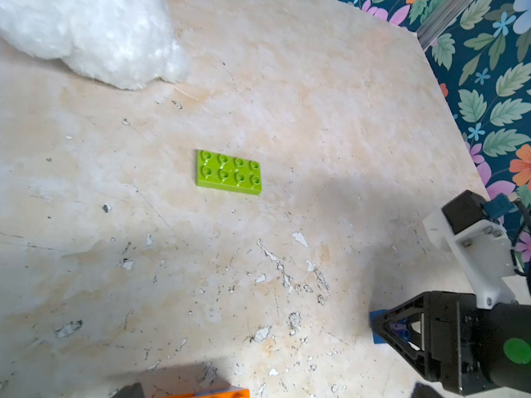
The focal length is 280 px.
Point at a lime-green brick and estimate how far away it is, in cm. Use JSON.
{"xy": [224, 173], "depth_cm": 26.6}
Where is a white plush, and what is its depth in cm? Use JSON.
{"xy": [107, 29], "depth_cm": 18.9}
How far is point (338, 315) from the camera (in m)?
0.29
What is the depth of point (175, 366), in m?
0.21
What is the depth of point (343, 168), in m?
0.37
